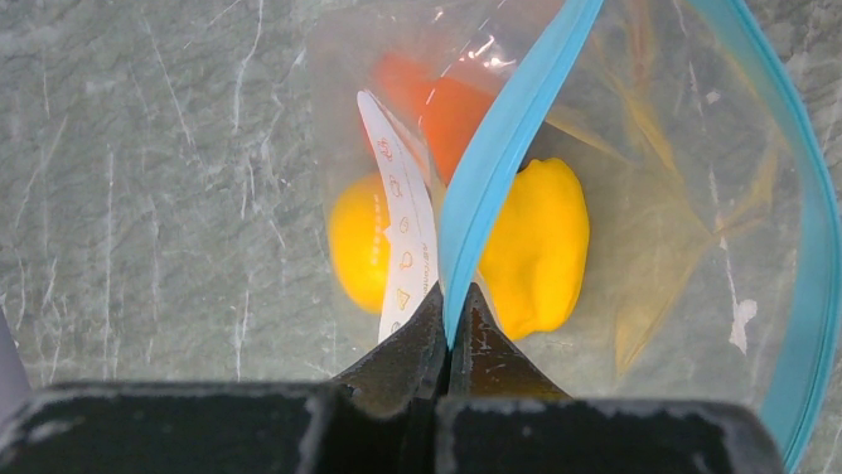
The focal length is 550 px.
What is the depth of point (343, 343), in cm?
36.1
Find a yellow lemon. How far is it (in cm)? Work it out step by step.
Location: (359, 247)
Edges: (358, 180), (358, 305)
Apparent size = 305 - 180 = 125 px
True size: about 6.6 cm
Distance = focal length * true size / apparent size = 550 * 6.6 / 125 = 29.0 cm
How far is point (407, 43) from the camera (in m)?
0.322
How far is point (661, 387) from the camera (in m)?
0.333
